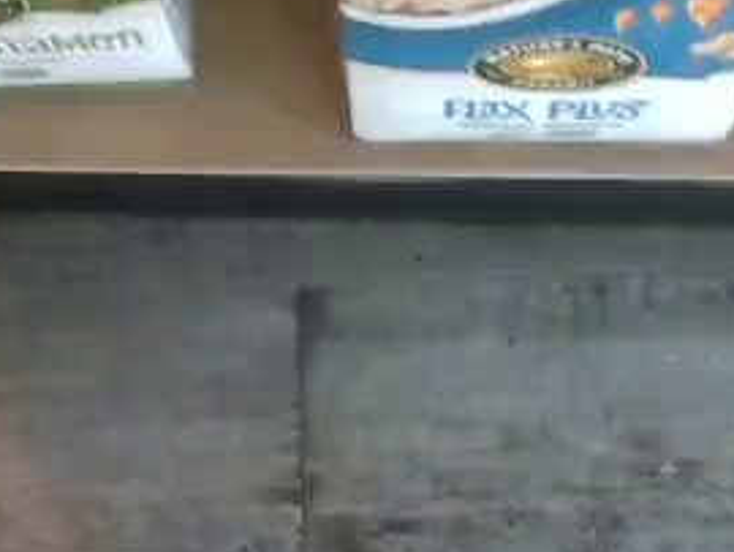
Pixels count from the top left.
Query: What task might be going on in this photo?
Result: It may be picking or stocking boxes on a shelf, though no box is being handled at this moment.
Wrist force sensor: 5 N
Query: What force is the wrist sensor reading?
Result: The wrist force sensor reads 5 N.
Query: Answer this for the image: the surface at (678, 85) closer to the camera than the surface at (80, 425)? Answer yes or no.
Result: yes
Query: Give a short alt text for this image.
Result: Two boxes on a shelf above a worn grey floor
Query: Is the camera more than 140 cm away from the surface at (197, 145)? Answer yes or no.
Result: no
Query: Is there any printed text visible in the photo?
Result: Yes, there is printed text on the packaging.
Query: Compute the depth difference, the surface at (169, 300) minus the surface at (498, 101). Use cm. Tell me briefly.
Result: Roughly 13 cm.
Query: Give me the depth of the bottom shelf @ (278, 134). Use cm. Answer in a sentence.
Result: It's 55 cm away.
